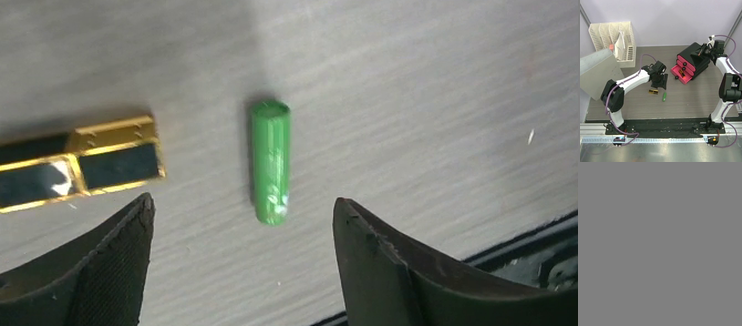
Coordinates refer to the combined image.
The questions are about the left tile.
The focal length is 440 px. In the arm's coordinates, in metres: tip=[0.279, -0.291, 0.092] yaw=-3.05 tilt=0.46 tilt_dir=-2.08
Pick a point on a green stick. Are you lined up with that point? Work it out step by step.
Green stick: pixel (270, 160)
Spot straight below the gripper: (206, 113)
Offset right in the picture ≈ 0.027 m
Offset up in the picture ≈ -0.021 m
Picture right, in the arm's axes = (cos(yaw), sin(yaw)) = (cos(-3.05), sin(-3.05)) = (-0.996, -0.091)
Picture up, in the arm's axes = (-sin(yaw), cos(yaw)) = (0.091, -0.996)
Move = offset right × picture right + offset up × picture up = 0.027 × (-0.996, -0.091) + (-0.021) × (0.091, -0.996) = (-0.029, 0.018) m
Target = tip + move = (0.279, -0.291) + (-0.029, 0.018) = (0.250, -0.273) m
Length of the move = √((-0.029)² + 0.018²) = 0.034 m
Lined up (within 0.02 m)? 0.034 ≥ 0.02, so no
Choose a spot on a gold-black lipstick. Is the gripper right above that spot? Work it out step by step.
Gold-black lipstick: pixel (72, 162)
Spot straight below the gripper: (206, 113)
Offset right in the picture ≈ -0.062 m
Offset up in the picture ≈ -0.005 m
Picture right, in the arm's axes = (cos(yaw), sin(yaw)) = (cos(-3.05), sin(-3.05)) = (-0.996, -0.091)
Picture up, in the arm's axes = (-sin(yaw), cos(yaw)) = (0.091, -0.996)
Move = offset right × picture right + offset up × picture up = -0.062 × (-0.996, -0.091) + (-0.005) × (0.091, -0.996) = (0.061, 0.011) m
Target = tip + move = (0.279, -0.291) + (0.061, 0.011) = (0.340, -0.280) m
Length of the move = √(0.061² + 0.011²) = 0.062 m
Lined up (within 0.02 m)? 0.062 ≥ 0.02, so no
